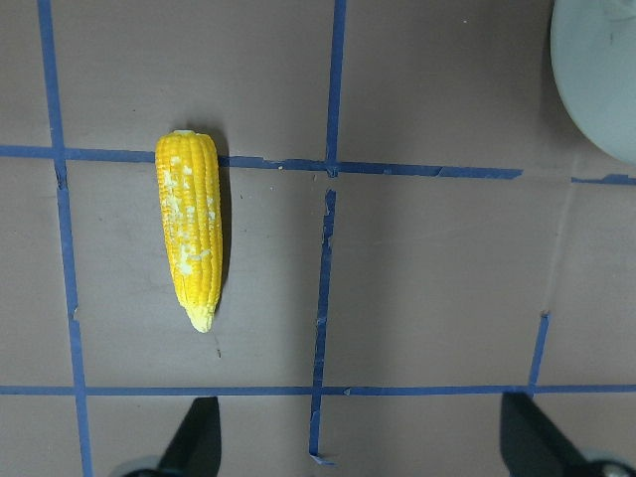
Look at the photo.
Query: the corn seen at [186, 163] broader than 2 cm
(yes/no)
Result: Yes.
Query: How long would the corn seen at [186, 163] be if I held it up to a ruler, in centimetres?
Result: In real life, the corn seen at [186, 163] is about 18.7 cm long.
